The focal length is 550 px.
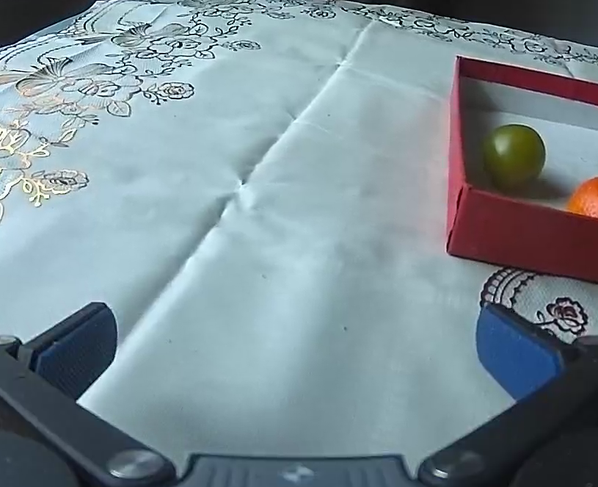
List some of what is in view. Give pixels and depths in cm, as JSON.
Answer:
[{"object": "floral tablecloth", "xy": [238, 166], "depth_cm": 27.4}, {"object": "tray", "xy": [569, 253], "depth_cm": 21.1}]

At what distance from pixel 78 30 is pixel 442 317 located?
1.408 ft

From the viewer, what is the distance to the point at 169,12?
0.492 meters

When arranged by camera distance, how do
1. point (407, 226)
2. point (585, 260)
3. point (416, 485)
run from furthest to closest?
point (407, 226)
point (585, 260)
point (416, 485)

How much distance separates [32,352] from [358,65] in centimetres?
35.9

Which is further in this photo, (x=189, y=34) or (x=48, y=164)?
(x=189, y=34)

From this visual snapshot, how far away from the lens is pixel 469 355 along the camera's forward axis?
0.613 ft

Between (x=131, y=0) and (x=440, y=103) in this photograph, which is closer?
(x=440, y=103)

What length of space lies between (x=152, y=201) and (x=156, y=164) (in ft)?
0.108

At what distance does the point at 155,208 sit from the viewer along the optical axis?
24.2 cm

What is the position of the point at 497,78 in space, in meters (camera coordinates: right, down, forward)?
(0.139, -0.111, 0.350)

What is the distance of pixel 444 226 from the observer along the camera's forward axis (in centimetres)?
24.7

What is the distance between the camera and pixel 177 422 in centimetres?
15.7

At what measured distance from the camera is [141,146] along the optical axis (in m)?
0.284

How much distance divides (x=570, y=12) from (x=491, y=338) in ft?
3.872

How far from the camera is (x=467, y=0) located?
1183mm

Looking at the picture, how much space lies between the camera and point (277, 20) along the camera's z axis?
480 mm

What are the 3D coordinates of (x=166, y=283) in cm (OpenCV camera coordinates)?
(-5.0, 1.6, 20.4)
